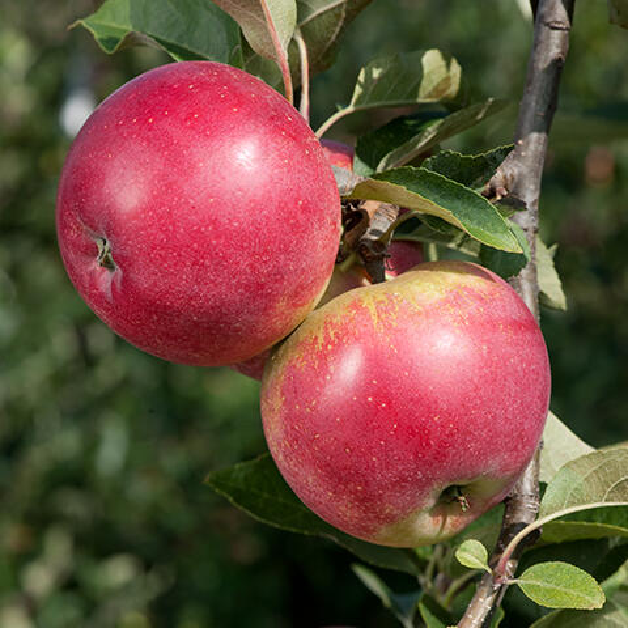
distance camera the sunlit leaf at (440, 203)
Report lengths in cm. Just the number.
33.8
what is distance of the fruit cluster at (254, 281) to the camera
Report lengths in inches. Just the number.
13.1
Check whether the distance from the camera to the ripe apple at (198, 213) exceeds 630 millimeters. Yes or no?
no
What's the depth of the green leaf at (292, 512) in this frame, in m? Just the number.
0.436
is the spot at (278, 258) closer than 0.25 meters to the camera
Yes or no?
no
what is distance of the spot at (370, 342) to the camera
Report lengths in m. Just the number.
0.343
